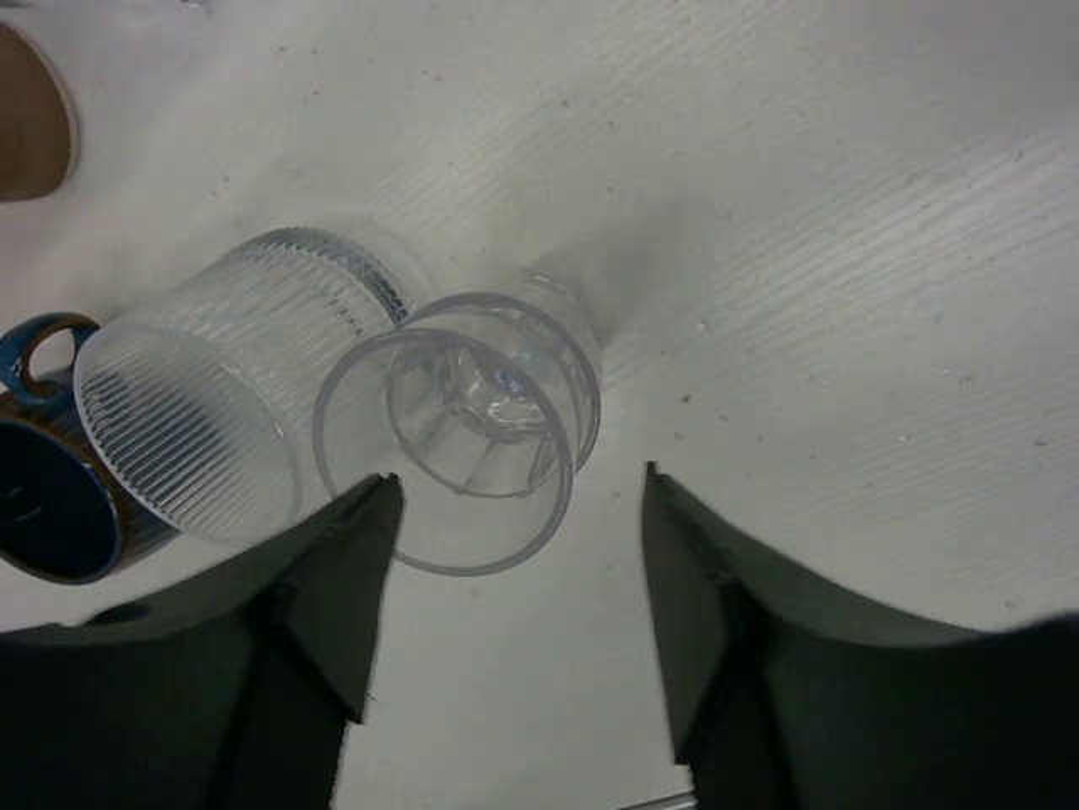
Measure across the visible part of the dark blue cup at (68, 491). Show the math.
Actual span ~ 10.0 cm
Endpoints: (8, 333), (101, 578)
Span in pixels = sqrt((101 - 8)**2 + (578 - 333)**2) = 262 px
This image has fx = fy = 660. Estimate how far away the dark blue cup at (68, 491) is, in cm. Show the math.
Depth = focal length * actual span / span in pixels = 660 * 10.0 / 262 = 25.2 cm
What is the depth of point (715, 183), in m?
0.22
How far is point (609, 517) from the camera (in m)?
0.28
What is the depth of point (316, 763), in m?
0.10
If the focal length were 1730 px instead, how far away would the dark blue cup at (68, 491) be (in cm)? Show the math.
Depth = focal length * actual span / span in pixels = 1730 * 10.0 / 262 = 66.0 cm
